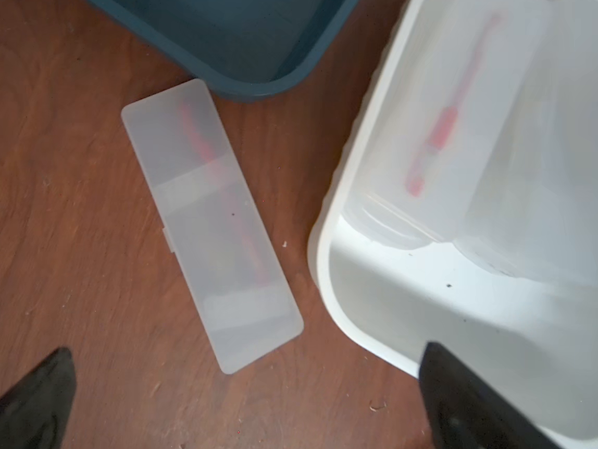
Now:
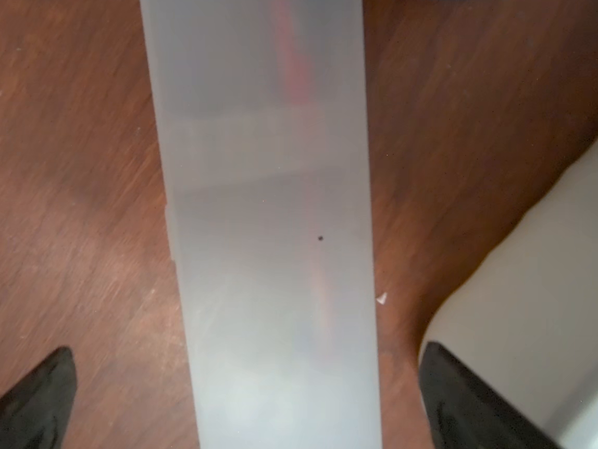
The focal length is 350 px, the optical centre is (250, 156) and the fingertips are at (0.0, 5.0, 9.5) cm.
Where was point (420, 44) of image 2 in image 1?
[259, 120]
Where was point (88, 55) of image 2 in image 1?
[111, 173]
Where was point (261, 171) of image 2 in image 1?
[202, 197]
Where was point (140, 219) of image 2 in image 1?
[152, 241]
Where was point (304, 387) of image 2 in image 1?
[251, 293]
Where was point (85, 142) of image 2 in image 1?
[117, 213]
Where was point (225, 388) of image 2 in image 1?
[214, 308]
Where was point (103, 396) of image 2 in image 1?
[156, 347]
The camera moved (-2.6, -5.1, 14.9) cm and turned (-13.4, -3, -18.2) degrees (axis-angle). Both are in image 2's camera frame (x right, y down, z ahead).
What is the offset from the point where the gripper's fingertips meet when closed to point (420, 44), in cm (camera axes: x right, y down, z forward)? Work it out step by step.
Same point in image 1: (259, 120)
Lens distortion: small
With the camera's turn undone = (259, 120) rotated by (13.4, 3, 18.2) degrees = (303, 43)
Parallax in x = 303 − 420 = -117 px
Pixels from centre = 303 − 250 = 53 px
Depth = (focal length × move right − pixels from centre × move ahead) ÷ parallax = (350 × (-2.6) − 53 × 14.9) ÷ (-117) = (-910 − 789.7) ÷ (-117) = -1699.7 ÷ (-117) = 14.5 cm
Right of the camera ≈ 7.0 cm
Down from the camera ≈ -4.4 cm
From the fingertips = (right, down, depth) − fingertips = (7.0, -4.4, 14.5) − (0.0, 5.0, 9.5) = (7.0, -9.4, 5.0) cm
Is that point where the fingertips would close? no
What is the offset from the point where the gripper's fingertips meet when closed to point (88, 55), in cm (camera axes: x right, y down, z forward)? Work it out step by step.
Same point in image 1: (111, 173)
Lens distortion: small
With the camera's turn undone = (111, 173) rotated by (13.4, 3, 18.2) degrees = (142, 50)
Parallax in x = 142 − 88 = 54 px
Pixels from centre = 142 − 250 = -108 px
Depth = (focal length × move right − pixels from centre × move ahead) ÷ parallax = (350 × (-2.6) − (-108) × 14.9) ÷ 54 = (-910 − (-1609.2)) ÷ 54 = 699.2 ÷ 54 = 12.9 cm
Right of the camera ≈ -6.0 cm
Down from the camera ≈ -3.5 cm
From the fingertips = (right, down, depth) − fingertips = (-6.0, -3.5, 12.9) − (0.0, 5.0, 9.5) = (-6.0, -8.5, 3.4) cm
Is that point where the fingertips would close? no
